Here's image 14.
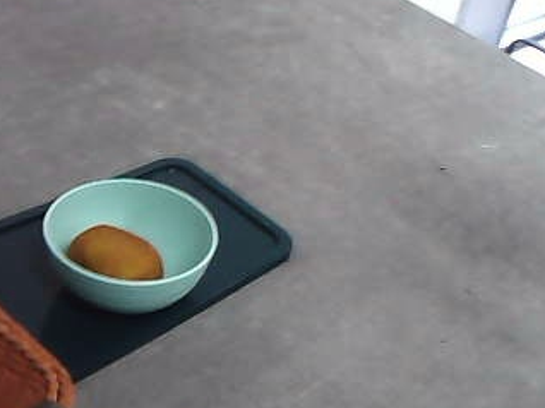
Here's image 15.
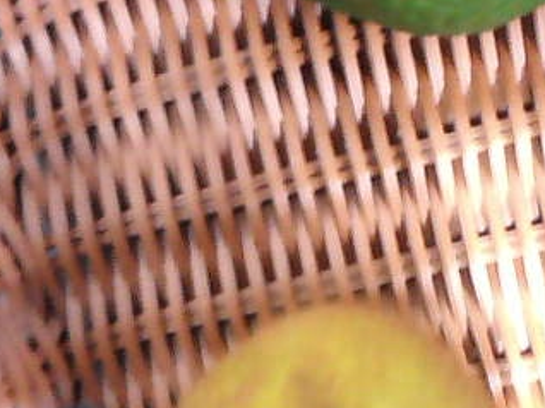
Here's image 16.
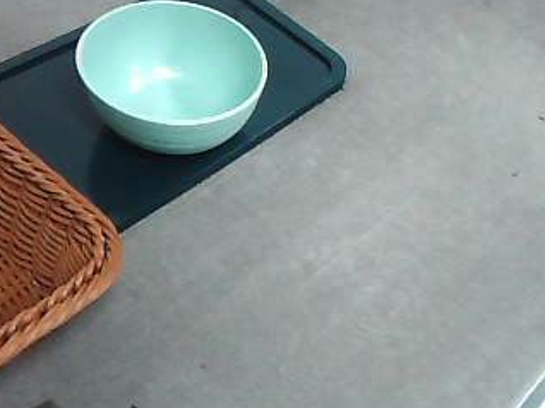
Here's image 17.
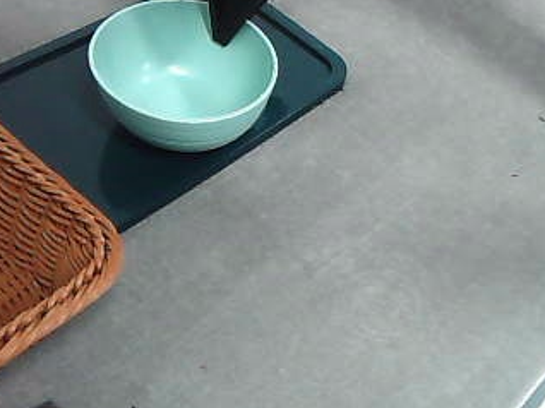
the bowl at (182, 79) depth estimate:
58 cm
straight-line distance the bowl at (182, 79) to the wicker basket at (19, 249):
18 cm
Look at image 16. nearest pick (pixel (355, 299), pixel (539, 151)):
pixel (355, 299)
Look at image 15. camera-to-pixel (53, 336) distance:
16 cm
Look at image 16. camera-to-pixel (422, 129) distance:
59 cm
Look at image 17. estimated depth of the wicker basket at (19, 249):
46 cm
